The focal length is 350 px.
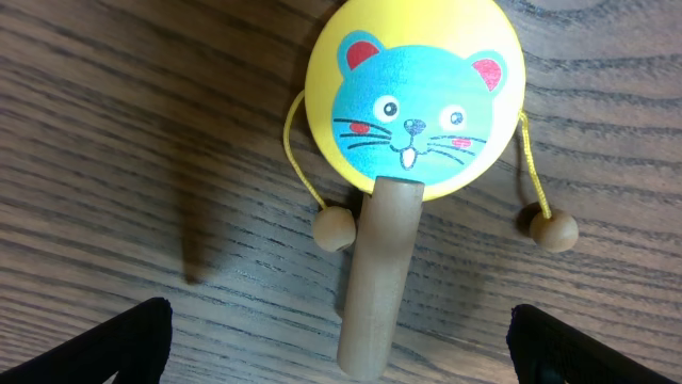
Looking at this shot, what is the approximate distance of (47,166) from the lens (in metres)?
0.093

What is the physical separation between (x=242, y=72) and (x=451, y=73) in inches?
1.96

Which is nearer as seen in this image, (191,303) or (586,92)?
(586,92)

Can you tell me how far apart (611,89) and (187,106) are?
4.30 inches

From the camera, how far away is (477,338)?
0.386 feet

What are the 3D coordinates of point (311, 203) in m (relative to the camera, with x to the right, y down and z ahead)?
(-0.009, 0.003, 0.098)

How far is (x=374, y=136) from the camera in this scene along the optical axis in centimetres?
8.0

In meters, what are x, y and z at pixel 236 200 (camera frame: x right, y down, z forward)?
(-0.030, 0.002, 0.098)

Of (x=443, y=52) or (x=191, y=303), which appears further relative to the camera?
(x=191, y=303)

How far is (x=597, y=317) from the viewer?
115mm

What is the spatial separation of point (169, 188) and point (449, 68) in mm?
79

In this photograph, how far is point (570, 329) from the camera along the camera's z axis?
0.252 feet

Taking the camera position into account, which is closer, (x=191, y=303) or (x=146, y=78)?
(x=146, y=78)

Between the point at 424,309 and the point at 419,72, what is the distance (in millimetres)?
76

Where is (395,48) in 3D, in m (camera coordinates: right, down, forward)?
(0.012, -0.031, 0.074)

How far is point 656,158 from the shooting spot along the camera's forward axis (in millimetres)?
95

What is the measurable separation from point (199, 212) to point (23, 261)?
5.8cm

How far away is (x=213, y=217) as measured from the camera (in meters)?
0.099

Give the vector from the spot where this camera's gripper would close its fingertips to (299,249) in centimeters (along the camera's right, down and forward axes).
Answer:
(-1.2, -1.7, 0.8)

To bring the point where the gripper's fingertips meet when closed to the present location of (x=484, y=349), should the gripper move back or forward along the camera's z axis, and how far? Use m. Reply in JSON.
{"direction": "forward", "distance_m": 0.024}

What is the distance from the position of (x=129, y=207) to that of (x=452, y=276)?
9.8cm

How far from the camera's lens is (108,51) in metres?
0.083

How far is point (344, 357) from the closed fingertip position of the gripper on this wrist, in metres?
0.013

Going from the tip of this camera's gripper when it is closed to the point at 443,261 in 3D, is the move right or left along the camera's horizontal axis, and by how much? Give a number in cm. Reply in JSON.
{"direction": "right", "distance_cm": 3.2}

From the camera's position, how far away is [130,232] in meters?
0.101
